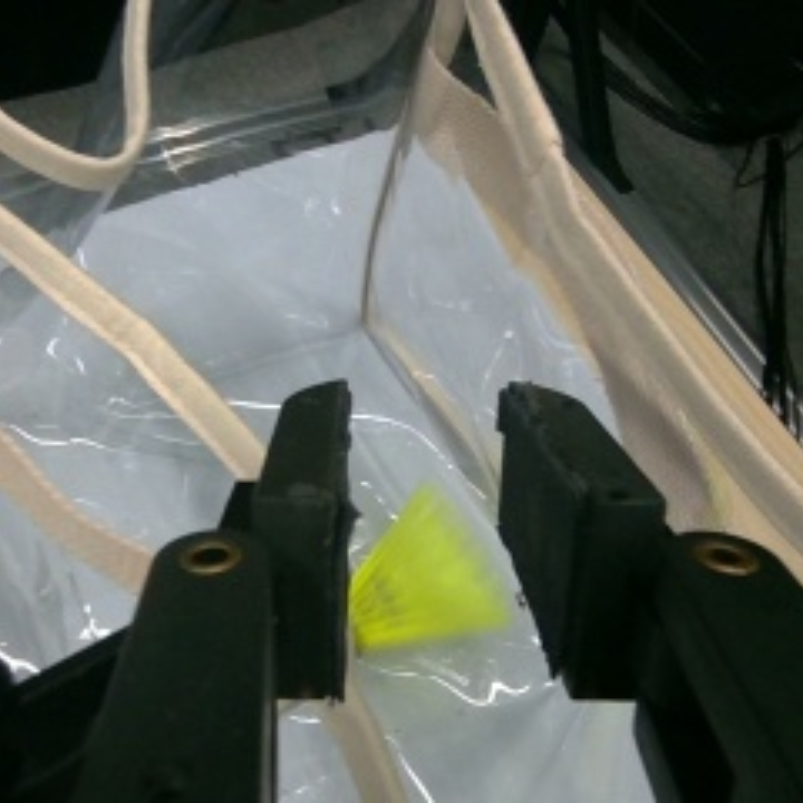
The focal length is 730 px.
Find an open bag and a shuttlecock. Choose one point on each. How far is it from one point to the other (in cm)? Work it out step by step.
Open bag: pixel (162, 352), depth ≈ 15.8 cm
Shuttlecock: pixel (429, 580), depth ≈ 31.9 cm
Difference in the image plane ≈ 11.5 cm
Depth difference = 31.9 − 15.8 = 16.1 cm
Distance = √(difference in the image plane² + depth difference²) = √(11.5² + 16.1²) = 19.8 cm
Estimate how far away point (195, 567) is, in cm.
7.0
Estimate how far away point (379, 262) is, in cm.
34.5
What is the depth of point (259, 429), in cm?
34.6
